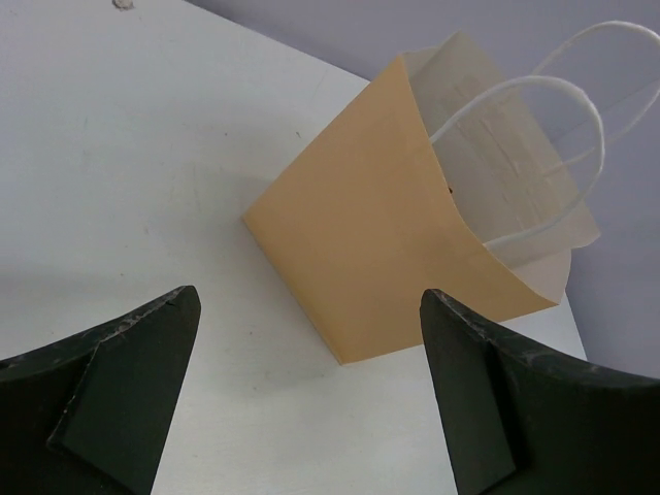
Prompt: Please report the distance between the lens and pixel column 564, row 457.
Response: about 6.3 centimeters

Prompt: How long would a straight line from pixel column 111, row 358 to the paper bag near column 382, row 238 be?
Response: about 26.0 centimeters

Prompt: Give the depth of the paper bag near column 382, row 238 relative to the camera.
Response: about 33.0 centimeters

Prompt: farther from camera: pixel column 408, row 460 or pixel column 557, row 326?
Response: pixel column 557, row 326

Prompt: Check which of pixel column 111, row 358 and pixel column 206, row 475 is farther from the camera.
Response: pixel column 206, row 475

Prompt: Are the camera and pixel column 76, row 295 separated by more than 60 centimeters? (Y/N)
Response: N

